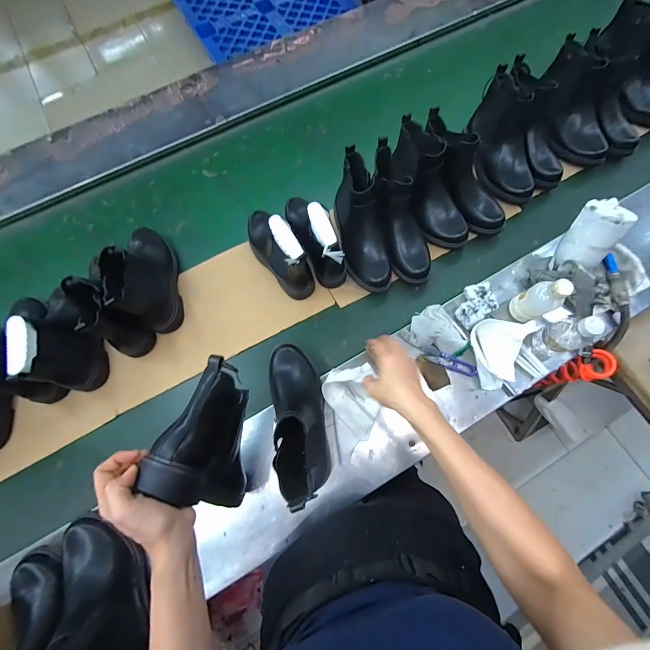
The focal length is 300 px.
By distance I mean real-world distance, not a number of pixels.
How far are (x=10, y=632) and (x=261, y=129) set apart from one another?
1146 mm

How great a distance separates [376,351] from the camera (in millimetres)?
465

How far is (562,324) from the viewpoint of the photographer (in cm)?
55.6

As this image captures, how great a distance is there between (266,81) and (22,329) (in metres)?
0.904

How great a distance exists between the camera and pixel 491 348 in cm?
58.5

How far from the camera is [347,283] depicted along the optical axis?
0.713 m

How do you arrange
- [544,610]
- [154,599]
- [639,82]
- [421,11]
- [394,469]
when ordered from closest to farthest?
[544,610] → [154,599] → [394,469] → [639,82] → [421,11]

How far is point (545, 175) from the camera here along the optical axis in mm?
751

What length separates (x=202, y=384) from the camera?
1.282 ft

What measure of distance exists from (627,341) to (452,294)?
40.5 cm

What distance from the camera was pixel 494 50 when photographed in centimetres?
93.6

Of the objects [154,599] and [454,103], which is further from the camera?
[454,103]

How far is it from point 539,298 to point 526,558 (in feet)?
1.457

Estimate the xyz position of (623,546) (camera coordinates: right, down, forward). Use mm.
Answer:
(1122, 829, 1104)

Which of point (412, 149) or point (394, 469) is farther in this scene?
point (412, 149)

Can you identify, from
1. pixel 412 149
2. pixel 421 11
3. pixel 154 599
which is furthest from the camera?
pixel 421 11

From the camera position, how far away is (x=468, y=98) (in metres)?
0.879

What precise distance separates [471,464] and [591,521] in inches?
53.74

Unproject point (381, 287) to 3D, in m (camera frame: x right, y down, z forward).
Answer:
(0.131, -0.084, 0.680)

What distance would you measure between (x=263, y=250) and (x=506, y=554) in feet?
2.072

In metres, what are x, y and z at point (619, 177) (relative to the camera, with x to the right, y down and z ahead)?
(0.786, -0.393, 0.782)

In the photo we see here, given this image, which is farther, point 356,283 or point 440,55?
point 440,55

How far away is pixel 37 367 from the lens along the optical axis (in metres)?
0.552
